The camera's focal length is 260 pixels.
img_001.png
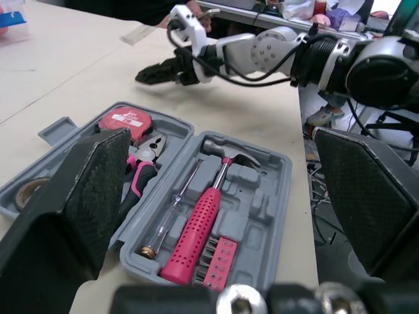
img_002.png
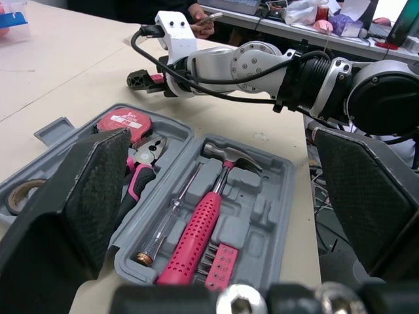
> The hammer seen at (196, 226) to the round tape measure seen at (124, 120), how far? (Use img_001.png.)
Approximately 0.174 metres.
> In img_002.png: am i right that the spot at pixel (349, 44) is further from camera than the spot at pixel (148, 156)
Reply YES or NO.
YES.
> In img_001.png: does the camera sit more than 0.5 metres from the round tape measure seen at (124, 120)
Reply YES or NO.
NO.
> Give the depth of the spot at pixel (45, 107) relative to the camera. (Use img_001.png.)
Around 0.372 metres.
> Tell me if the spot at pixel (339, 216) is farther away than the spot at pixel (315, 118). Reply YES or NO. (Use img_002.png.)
NO.
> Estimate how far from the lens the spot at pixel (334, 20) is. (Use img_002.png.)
Estimated at 1.111 metres.
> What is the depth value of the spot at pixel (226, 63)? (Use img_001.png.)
0.392 metres from the camera.
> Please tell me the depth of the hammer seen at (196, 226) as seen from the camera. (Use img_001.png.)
Approximately 0.224 metres.
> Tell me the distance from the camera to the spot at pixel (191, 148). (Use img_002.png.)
Approximately 0.305 metres.
